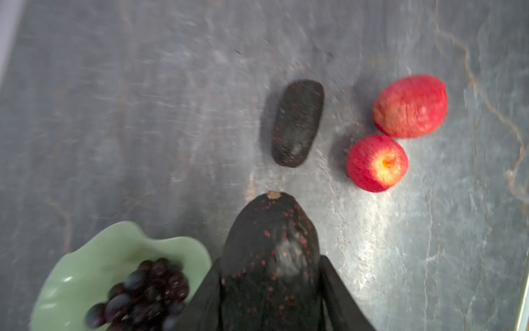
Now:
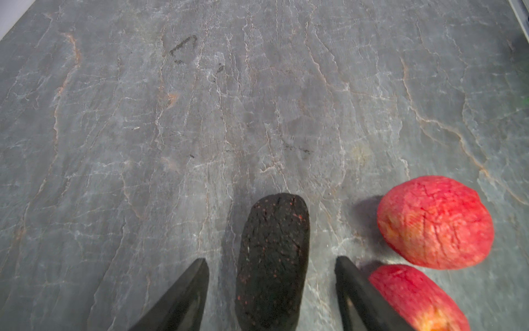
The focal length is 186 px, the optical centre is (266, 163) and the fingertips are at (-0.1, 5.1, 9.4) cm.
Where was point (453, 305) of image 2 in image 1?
[402, 150]
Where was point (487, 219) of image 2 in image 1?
[444, 102]
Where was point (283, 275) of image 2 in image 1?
[304, 125]
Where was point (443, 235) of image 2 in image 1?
[410, 109]
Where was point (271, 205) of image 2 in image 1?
[300, 85]
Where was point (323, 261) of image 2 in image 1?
[329, 135]
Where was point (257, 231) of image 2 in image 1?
[289, 100]
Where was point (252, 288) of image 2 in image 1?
[284, 132]
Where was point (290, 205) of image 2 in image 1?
[313, 87]
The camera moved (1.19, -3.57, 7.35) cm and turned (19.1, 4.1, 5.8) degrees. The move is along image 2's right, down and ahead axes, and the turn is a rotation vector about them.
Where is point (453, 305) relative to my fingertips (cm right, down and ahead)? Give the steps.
Match in image 1: (402, 150)
Lens distortion: small, but non-square pixels can throw off triangulation
Depth ≈ 9.8 cm
Right of the camera ≈ 9.9 cm
Down from the camera ≈ 7.0 cm
From the fingertips = (right, down, depth) - fingertips = (9.9, 7.0, 9.8) - (-0.1, 5.1, 9.4) = (10.0, 1.9, 0.4) cm
Between the fingers? no
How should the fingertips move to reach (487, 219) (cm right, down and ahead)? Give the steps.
Match in image 1: (444, 102)
Lens distortion: small
Corrected for the turn = (444, 102) rotated by (-19.1, -4.1, -5.8) degrees = (407, 153)
Parallax in x = 407 - 487 = -80 px
Pixels from centre = 407 - 266 = 141 px
Depth = (focal length * move right - pixels from centre * move ahead) / parallax = (186 * 1.19 - 141 * 7.35) / (-80) = (221.34 - 1036.35) / (-80) = -815.01 / (-80) = 10.2 cm
Right of the camera ≈ 12.2 cm
Down from the camera ≈ 2.9 cm
From the fingertips = (right, down, depth) - fingertips = (12.2, 2.9, 10.2) - (-0.1, 5.1, 9.4) = (12.3, -2.2, 0.8) cm
Between the fingers? no
